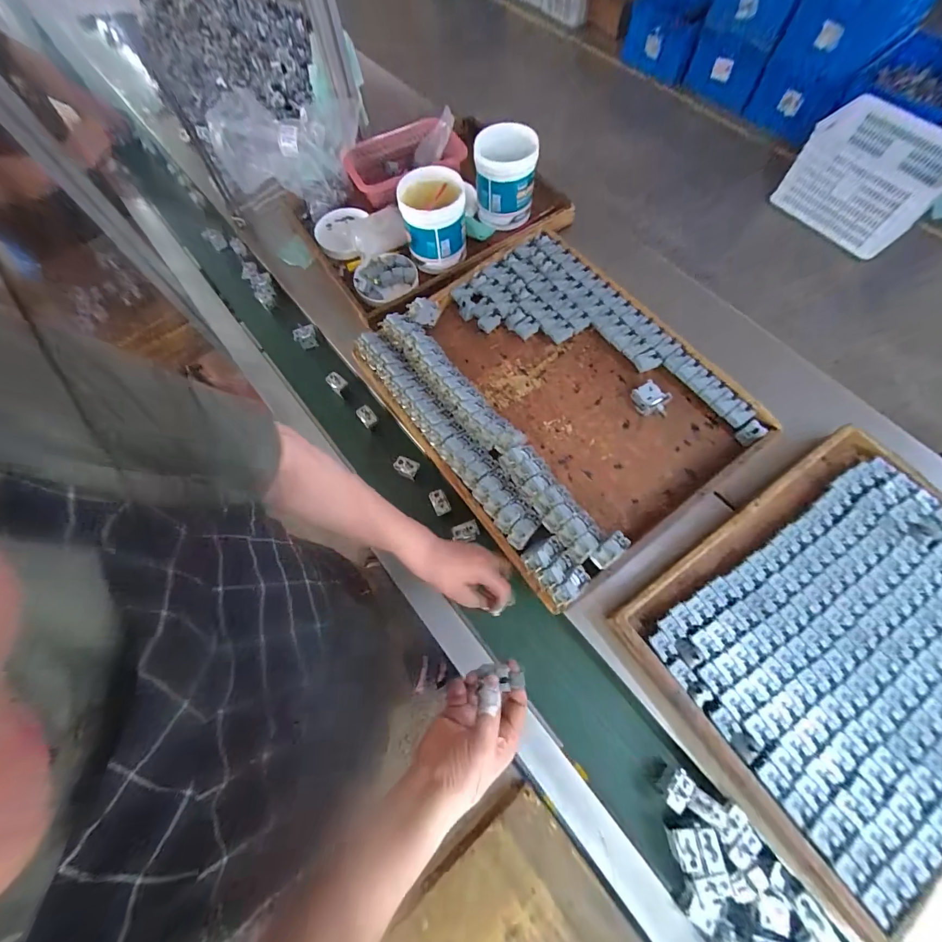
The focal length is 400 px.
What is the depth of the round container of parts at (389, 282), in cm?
84.0
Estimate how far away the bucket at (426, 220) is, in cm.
76.7
